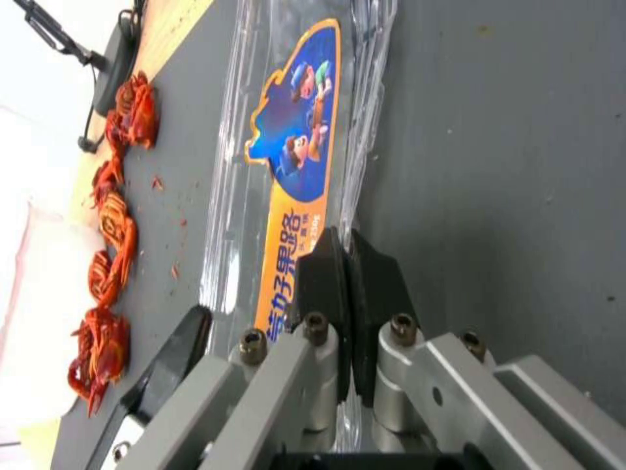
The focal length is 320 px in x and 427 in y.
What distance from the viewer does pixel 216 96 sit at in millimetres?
287

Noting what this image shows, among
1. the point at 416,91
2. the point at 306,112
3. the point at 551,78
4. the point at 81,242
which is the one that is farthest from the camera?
the point at 81,242

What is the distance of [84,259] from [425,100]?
0.421 meters

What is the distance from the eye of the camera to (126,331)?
31.4 cm

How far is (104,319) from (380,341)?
0.317 meters

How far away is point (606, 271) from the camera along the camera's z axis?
3.51 inches

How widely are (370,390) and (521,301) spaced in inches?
2.12

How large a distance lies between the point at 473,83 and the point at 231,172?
6.79 inches

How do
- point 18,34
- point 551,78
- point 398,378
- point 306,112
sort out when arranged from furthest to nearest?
point 18,34 → point 306,112 → point 551,78 → point 398,378

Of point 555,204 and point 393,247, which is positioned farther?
point 393,247

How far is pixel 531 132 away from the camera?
109 mm

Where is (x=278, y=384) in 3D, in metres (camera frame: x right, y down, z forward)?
(-0.008, 0.024, 0.070)

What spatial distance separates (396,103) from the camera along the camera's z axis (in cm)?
15.0

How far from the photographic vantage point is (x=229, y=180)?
0.242 metres

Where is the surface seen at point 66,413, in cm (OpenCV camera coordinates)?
(-32.0, 16.9, 40.7)

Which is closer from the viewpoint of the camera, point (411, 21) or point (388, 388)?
point (388, 388)

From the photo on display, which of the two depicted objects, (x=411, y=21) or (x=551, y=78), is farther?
(x=411, y=21)

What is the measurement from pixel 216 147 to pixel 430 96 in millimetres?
186

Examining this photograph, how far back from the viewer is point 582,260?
9.3 centimetres

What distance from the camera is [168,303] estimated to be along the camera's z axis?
27.2 centimetres

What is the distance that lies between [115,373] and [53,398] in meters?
0.135

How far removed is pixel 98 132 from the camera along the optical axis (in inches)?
24.16

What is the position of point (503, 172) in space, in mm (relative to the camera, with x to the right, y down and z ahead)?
(68, -18, 112)
